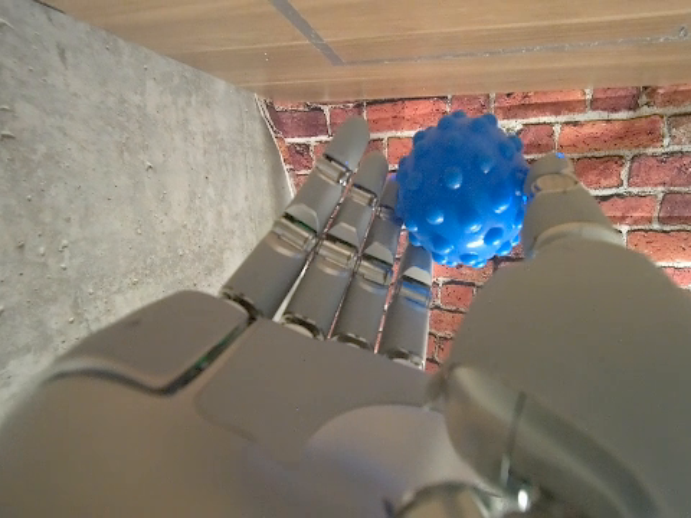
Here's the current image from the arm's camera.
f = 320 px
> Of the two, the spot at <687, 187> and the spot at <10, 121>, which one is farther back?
spot at <687, 187>
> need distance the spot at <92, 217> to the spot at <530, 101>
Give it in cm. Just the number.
77.5
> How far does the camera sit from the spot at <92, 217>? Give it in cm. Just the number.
38.7
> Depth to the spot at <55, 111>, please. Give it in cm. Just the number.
34.9
